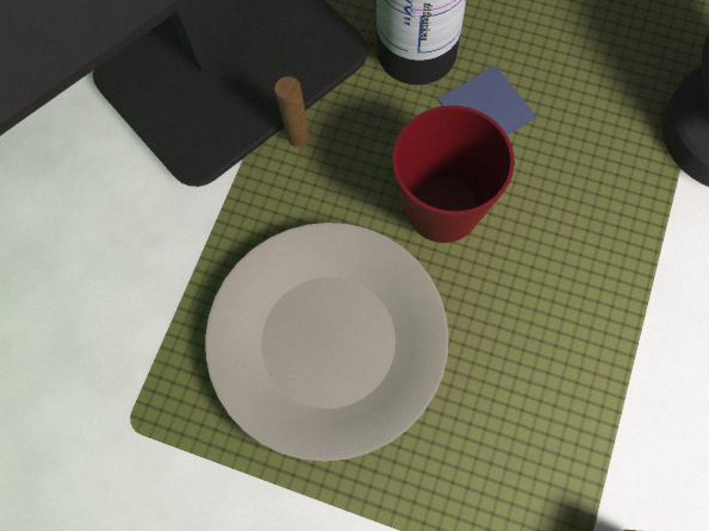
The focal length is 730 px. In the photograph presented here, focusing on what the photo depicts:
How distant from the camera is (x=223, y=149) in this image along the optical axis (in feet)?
2.142

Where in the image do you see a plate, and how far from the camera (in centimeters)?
(327, 342), 60.0 centimeters

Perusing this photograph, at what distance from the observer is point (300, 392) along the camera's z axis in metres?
0.587

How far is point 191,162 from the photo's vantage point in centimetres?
65.0

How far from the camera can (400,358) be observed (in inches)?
23.25

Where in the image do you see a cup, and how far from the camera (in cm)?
(451,170), 63.4 cm

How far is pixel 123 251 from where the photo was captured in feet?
2.089

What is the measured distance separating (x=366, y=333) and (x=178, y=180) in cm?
22.0

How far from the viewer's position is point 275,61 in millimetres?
680

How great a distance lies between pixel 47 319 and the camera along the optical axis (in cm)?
61.9

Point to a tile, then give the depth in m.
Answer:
[492, 99], 0.668 m

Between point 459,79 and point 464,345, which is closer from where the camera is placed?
point 464,345

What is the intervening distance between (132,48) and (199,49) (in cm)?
8.2

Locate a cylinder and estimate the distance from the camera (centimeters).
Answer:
(292, 111), 60.3 centimeters

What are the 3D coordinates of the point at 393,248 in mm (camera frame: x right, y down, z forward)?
(33, -14, 604)

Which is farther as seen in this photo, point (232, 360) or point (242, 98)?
point (242, 98)

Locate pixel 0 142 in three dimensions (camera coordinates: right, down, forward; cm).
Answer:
(-32.6, -11.4, 67.5)

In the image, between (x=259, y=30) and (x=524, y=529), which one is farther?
(x=259, y=30)

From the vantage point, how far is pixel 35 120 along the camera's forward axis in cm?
68.1

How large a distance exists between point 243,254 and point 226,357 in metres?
0.096

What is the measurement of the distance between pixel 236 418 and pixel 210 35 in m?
0.335
